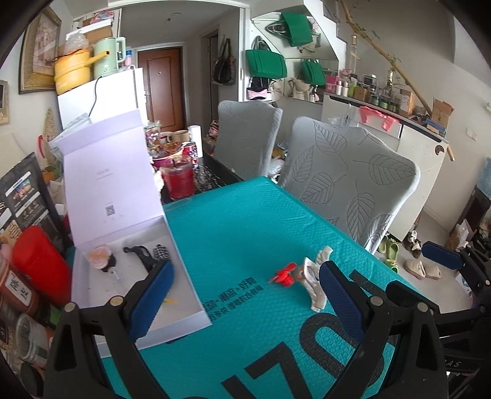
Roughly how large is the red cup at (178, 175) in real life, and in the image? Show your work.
True size ≈ 11.5 cm
Endpoints: (173, 156), (185, 197)
Size in pixels = √((185 − 173)² + (197 − 156)²) = 43 px
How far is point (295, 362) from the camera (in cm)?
19.3
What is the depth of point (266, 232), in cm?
39.7
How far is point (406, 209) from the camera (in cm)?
110.5
